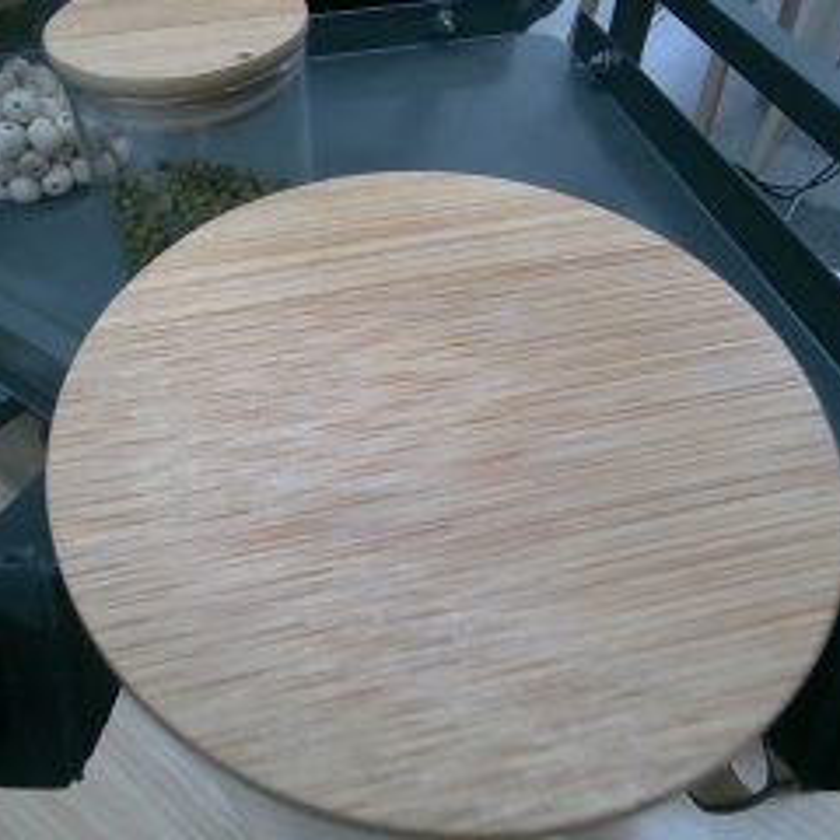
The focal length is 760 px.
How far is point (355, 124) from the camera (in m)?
0.31
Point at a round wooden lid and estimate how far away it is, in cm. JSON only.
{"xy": [131, 47], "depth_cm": 17.8}
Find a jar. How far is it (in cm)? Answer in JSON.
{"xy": [180, 68], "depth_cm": 17.0}
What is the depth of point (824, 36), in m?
1.41
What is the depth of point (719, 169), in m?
0.25
